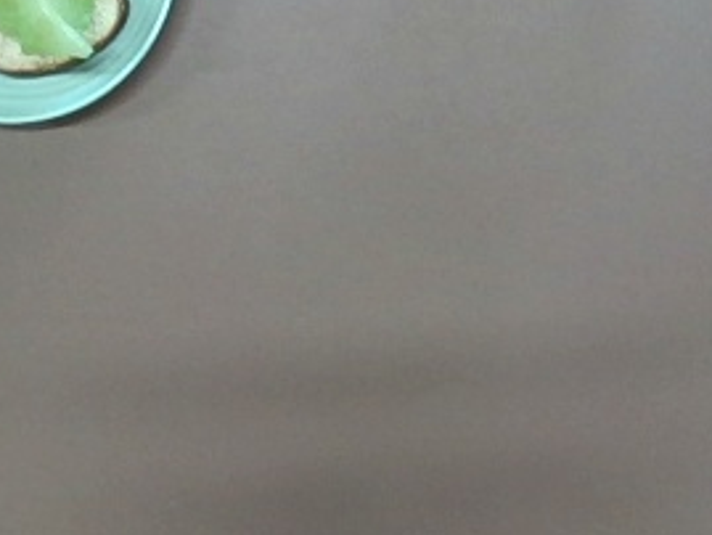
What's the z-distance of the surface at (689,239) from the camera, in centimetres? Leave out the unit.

60

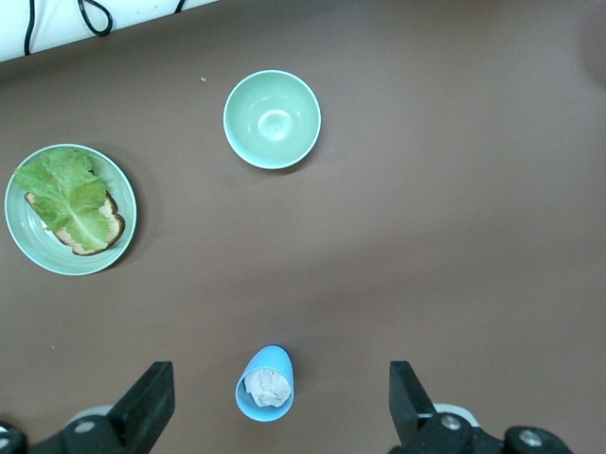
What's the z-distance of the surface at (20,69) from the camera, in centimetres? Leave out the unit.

56

